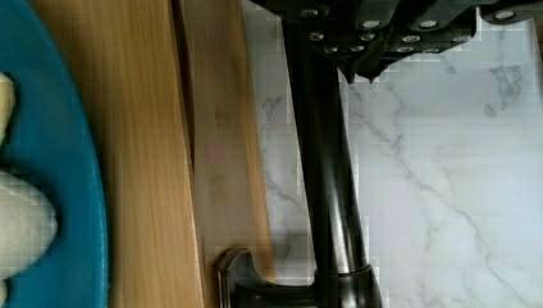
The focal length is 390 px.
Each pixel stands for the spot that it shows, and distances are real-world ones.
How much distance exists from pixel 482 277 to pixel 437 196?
0.155 feet

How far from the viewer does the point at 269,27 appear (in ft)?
0.775

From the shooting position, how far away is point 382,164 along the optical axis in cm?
22.3

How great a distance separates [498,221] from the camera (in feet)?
0.690

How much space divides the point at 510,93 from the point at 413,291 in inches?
4.70

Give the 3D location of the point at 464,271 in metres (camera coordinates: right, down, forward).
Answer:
(0.100, 0.065, 0.212)

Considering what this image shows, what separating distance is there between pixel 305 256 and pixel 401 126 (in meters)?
0.091

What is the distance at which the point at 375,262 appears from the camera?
22.1 centimetres

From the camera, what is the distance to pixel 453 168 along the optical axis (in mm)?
216

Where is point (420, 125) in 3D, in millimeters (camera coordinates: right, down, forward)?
(80, -14, 220)

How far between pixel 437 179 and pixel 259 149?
10.0 centimetres

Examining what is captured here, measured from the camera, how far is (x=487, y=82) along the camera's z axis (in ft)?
0.707

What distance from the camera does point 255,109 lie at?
0.758ft

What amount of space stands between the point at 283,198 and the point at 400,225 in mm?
67

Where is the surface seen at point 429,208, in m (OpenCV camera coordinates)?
(0.083, 0.032, 0.217)

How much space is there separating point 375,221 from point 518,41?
0.124 meters

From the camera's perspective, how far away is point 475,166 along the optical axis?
8.42 inches

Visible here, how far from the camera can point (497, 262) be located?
0.686 feet
